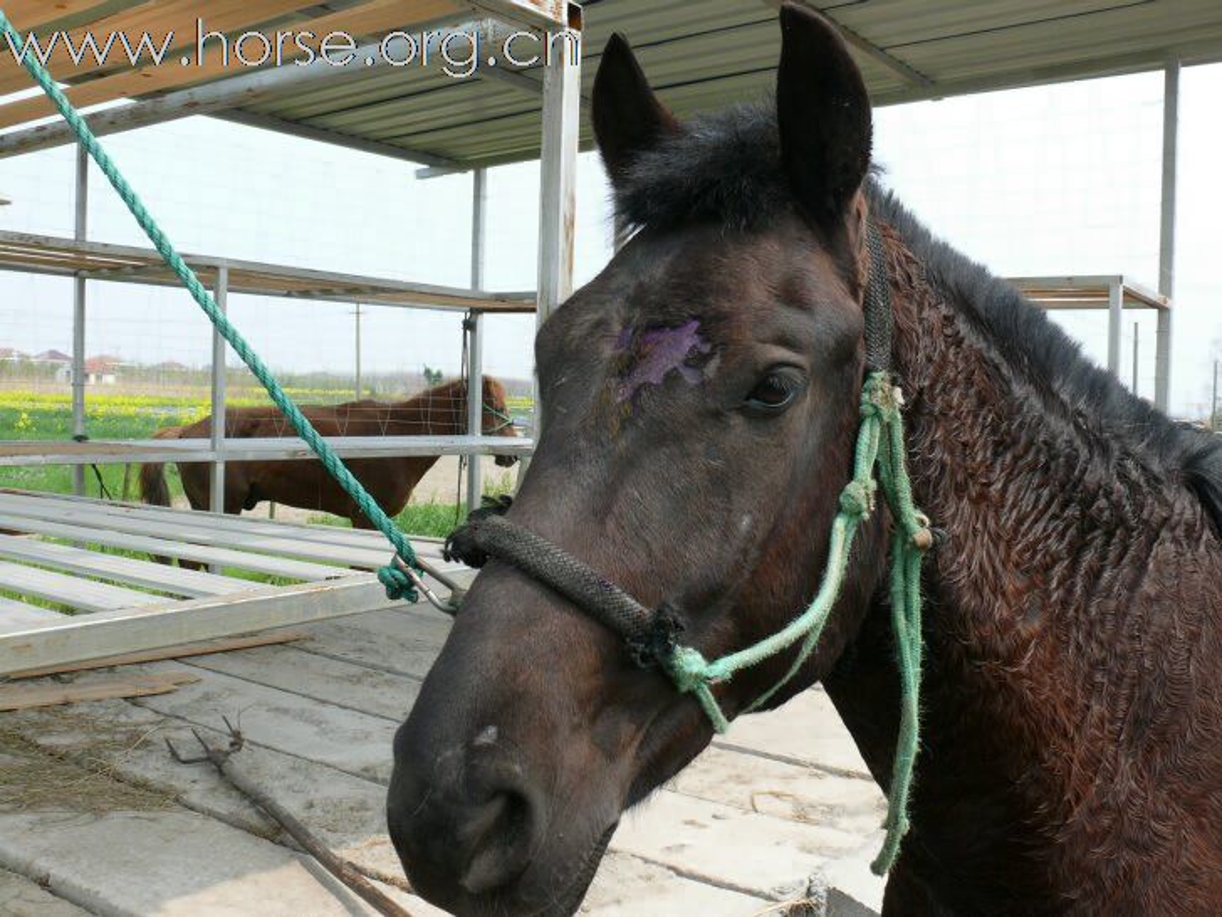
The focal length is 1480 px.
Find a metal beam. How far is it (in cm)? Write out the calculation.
Pixel: (556, 190)
Endpoints: (536, 435), (566, 42)
Apparent span = sqrt((566 - 536)^2 + (435 - 42)^2) = 394 px
Actual span ≈ 72.4 cm
Depth = focal length * actual span / apparent span = 1480 * 72.4 / 394 = 272.0 cm
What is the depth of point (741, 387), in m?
1.815
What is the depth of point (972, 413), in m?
2.001
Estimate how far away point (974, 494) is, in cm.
197.5
